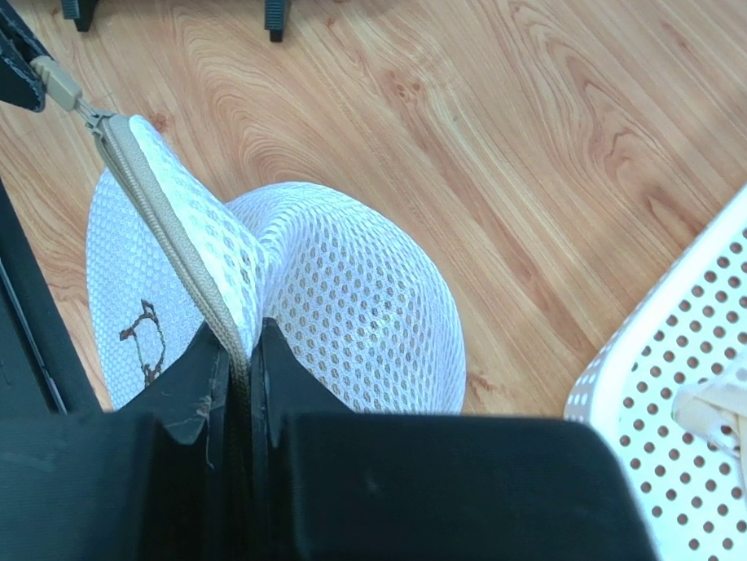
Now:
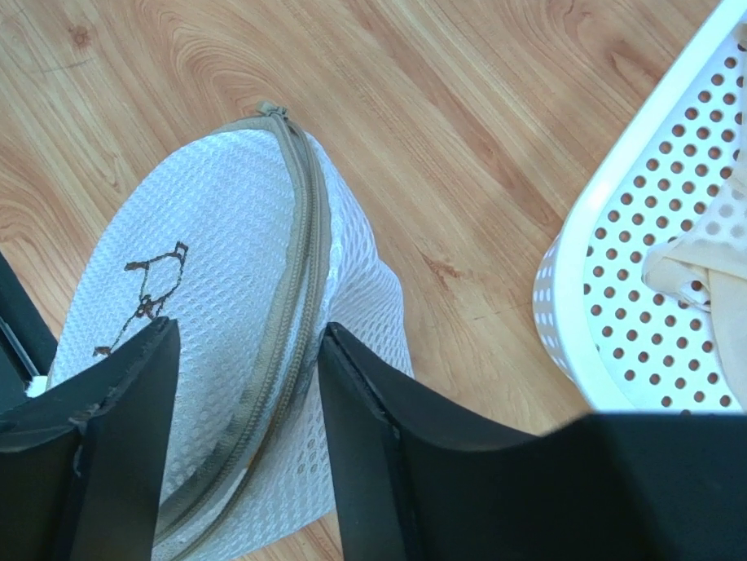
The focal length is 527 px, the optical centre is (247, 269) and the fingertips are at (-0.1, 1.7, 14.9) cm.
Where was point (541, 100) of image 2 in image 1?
[579, 232]
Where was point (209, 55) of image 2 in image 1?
[274, 154]
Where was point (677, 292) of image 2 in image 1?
[706, 433]
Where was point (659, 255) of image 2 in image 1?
[689, 395]
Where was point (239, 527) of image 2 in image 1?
out of view
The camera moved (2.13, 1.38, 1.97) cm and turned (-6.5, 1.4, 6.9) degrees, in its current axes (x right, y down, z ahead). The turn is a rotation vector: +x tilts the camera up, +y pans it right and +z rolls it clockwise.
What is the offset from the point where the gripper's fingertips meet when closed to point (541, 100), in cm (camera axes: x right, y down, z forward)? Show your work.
Same point in image 1: (579, 232)
Lens distortion: small
Corrected for the turn = (579, 232) rotated by (6.5, -1.4, -6.9) degrees = (557, 133)
Disparity in y = 133 - 100 = 33 px
Pixels from centre = 133 - 269 = -136 px
Depth = (focal length · move down - pixels from centre · move ahead) / disparity = (527 · 1.38 - (-136) · 1.97) / 33 = (727.26 - (-267.92)) / 33 = 995.18 / 33 = 30.2 cm
Right of the camera ≈ 17.0 cm
Down from the camera ≈ -9.8 cm
From the fingertips = (right, down, depth) - fingertips = (17.0, -9.8, 30.2) - (-0.1, 1.7, 14.9) = (17.1, -11.5, 15.3) cm
Between the fingers? no
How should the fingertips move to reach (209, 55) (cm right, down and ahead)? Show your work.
Same point in image 1: (274, 154)
Lens distortion: small
Corrected for the turn = (274, 154) rotated by (6.5, -1.4, -6.9) degrees = (244, 88)
Disparity in x = 244 - 209 = 35 px
Pixels from centre = 244 - 247 = -3 px
Depth = (focal length · move right - pixels from centre · move ahead) / disparity = (527 · 2.13 - (-3) · 1.97) / 35 = (1122.51 - (-5.91)) / 35 = 1128.42 / 35 = 32.2 cm
Right of the camera = (x - centre x) · depth / focal length = (209 - 247) · 32.2 / 527 = -2.3 cm
Down from the camera = (y - centre y) · depth / focal length = (55 - 269) · 32.2 / 527 = -13.1 cm
From the fingertips = (right, down, depth) - fingertips = (-2.3, -13.1, 32.2) - (-0.1, 1.7, 14.9) = (-2.2, -14.8, 17.3) cm
Between the fingers? no
